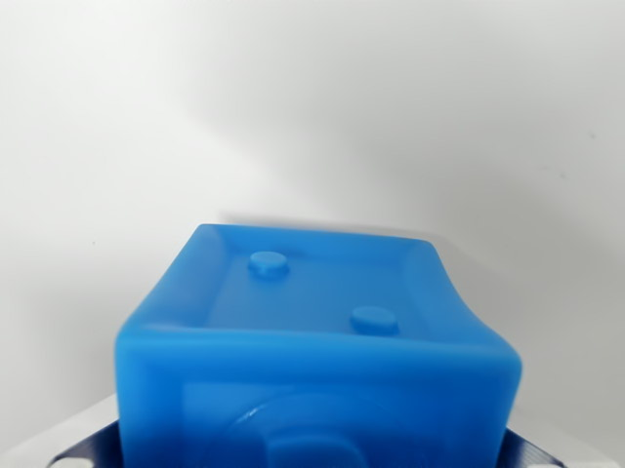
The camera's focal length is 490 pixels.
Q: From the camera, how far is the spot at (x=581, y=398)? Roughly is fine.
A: Approx. 5 inches.
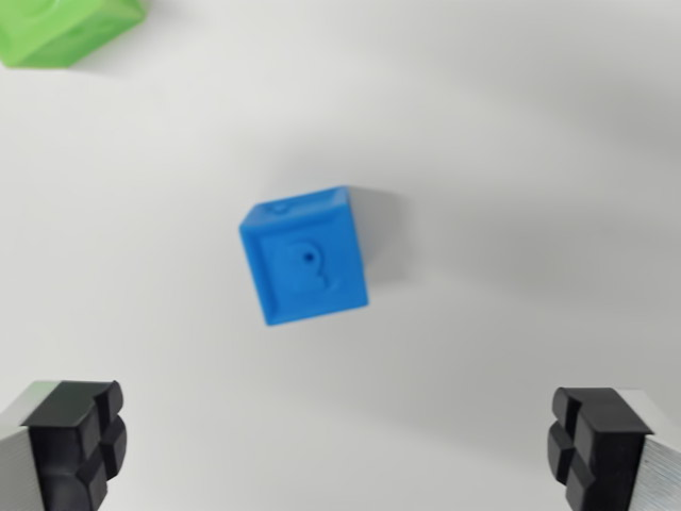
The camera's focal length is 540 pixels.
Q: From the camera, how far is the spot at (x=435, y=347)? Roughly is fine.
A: Approx. 13 inches.
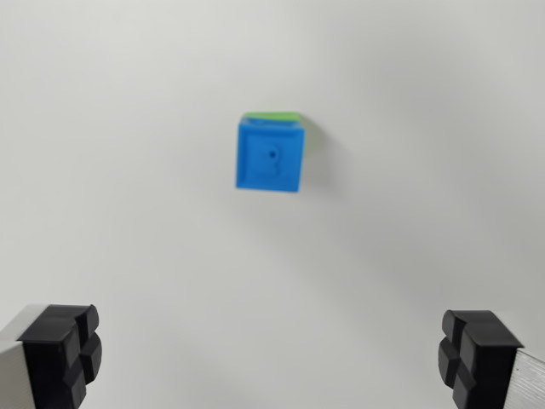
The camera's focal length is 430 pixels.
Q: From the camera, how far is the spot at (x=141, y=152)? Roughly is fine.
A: Approx. 18 inches.
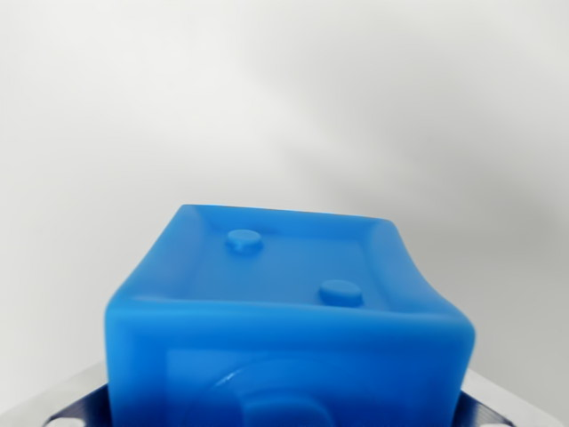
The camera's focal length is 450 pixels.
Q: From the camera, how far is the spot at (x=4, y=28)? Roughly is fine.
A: Approx. 8 inches.
